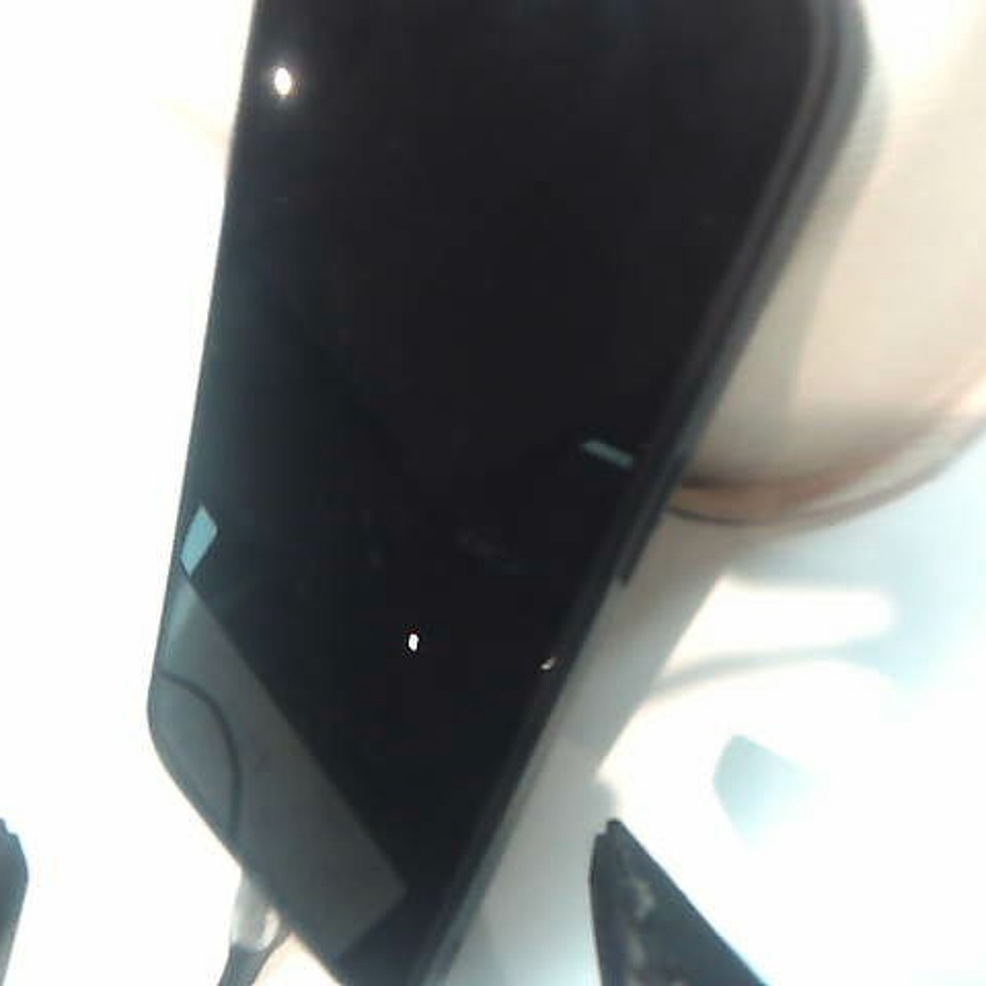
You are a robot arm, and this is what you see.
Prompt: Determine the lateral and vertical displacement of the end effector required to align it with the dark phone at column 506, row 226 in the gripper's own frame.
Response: Right 2.1 cm and up 5.1 cm.

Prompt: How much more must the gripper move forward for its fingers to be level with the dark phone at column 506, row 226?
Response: 4.7 cm.

